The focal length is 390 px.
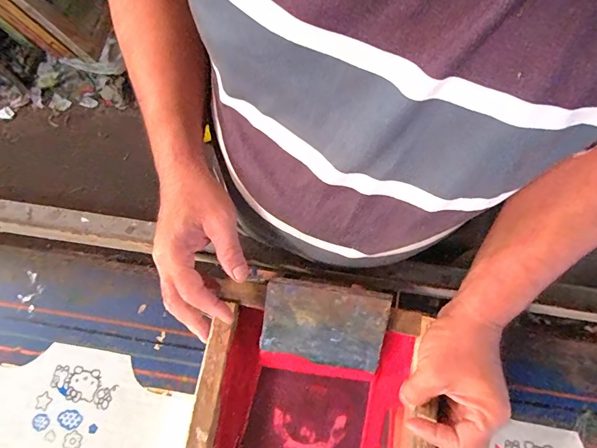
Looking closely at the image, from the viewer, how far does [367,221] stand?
35.5 cm

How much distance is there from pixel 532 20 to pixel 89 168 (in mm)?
1536

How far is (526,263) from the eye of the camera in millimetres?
368

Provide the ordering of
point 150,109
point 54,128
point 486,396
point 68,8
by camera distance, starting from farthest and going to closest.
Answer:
point 54,128 > point 68,8 > point 150,109 > point 486,396

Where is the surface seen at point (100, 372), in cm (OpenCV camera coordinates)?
(-21.6, 16.2, 42.8)

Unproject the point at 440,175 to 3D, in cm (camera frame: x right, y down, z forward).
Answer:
(11.0, -3.8, 30.5)

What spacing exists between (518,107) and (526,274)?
18.9 cm

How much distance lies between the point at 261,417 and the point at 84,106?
4.949 feet

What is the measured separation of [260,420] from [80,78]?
1571mm

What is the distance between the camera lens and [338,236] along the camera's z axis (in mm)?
377

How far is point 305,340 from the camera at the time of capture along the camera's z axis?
16.17 inches

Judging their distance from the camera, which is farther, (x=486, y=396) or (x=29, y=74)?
(x=29, y=74)

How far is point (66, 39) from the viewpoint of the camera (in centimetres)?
124.6

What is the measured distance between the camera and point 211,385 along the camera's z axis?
38.4 cm

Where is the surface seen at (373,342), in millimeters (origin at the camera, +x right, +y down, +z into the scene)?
(77, 121, 402)

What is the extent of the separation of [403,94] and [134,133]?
1416 mm

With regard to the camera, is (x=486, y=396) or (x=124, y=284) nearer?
(x=486, y=396)

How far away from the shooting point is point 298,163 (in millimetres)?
335

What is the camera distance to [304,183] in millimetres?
342

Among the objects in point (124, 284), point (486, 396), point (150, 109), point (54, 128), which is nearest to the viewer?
point (486, 396)

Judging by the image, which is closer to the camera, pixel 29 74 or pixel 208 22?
pixel 208 22

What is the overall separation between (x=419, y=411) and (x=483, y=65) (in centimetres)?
31.7

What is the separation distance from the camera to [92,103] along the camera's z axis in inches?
59.88
